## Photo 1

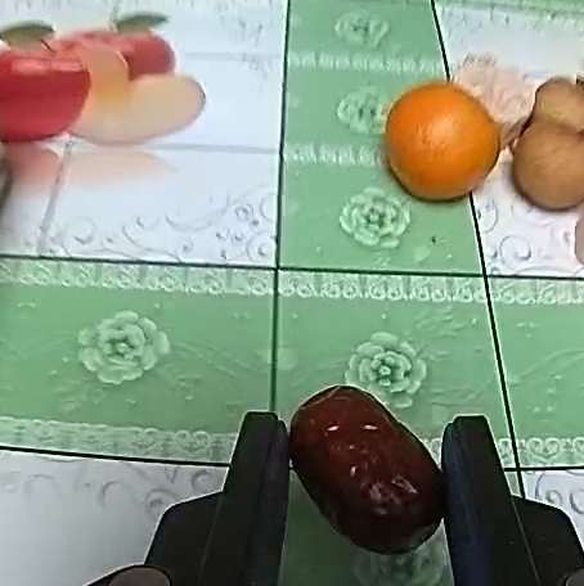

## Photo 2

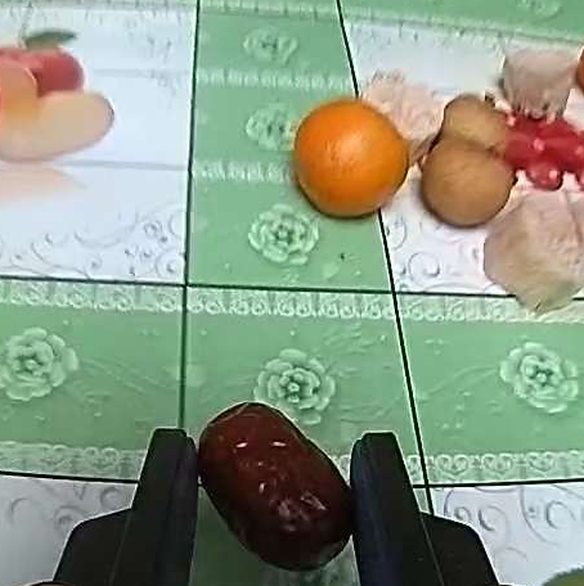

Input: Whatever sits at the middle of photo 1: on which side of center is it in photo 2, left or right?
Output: left
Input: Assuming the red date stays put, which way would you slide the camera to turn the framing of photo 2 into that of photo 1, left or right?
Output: left
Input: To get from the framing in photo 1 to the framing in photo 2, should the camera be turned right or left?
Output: right
